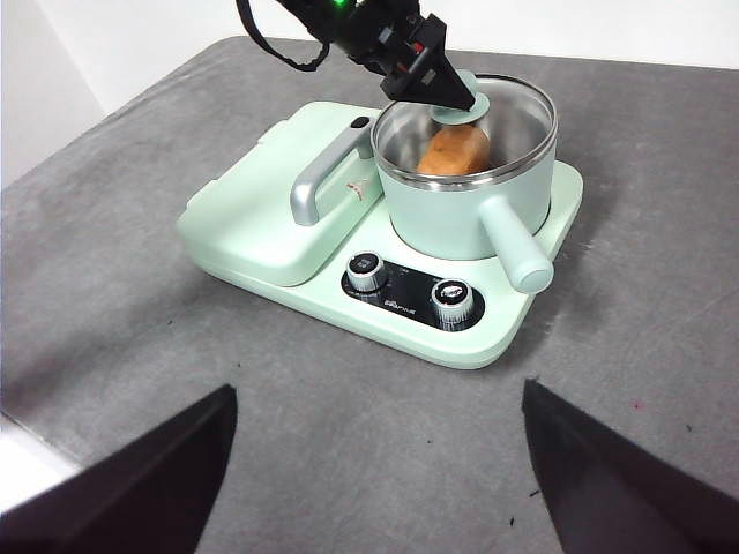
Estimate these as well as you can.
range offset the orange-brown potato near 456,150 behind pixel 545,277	73 millimeters
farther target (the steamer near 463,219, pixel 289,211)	pixel 289,211
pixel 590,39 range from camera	743 millimeters
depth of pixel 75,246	679 millimeters
